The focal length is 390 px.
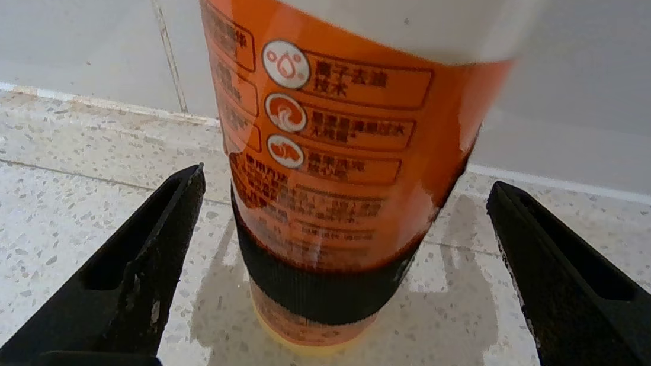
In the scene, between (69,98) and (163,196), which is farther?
(69,98)

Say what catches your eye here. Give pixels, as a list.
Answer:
- orange soap bottle (339, 128)

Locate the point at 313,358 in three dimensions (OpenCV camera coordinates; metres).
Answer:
(-0.005, 0.072, 0.154)

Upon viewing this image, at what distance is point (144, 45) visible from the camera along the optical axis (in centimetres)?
15.6

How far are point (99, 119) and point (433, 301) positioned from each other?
0.577 ft

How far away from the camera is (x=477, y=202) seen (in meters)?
0.175

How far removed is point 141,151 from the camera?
0.597 ft

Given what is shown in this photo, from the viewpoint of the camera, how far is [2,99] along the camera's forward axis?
180 mm

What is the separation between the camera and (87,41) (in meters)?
0.159

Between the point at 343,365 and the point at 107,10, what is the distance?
16.8cm

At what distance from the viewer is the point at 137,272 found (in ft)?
0.250

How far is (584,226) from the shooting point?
17.0 centimetres

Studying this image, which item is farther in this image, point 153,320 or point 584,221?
point 584,221

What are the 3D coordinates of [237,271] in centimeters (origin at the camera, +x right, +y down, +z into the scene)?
(-4.1, 4.1, 17.5)

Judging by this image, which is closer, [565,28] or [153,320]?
[153,320]

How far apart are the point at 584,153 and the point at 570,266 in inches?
3.83

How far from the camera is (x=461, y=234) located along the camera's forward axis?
0.603 ft
